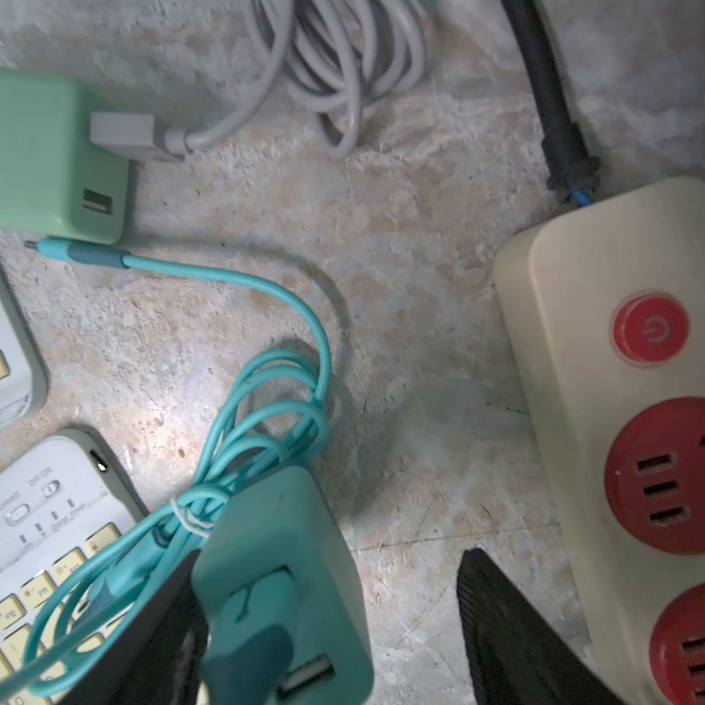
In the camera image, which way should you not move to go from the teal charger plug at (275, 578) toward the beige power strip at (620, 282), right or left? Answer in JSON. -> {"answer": "left"}
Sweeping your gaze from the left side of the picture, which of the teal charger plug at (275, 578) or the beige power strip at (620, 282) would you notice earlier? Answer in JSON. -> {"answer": "the teal charger plug"}
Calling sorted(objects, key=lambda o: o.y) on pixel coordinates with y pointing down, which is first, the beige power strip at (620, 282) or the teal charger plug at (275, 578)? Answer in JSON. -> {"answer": "the beige power strip"}
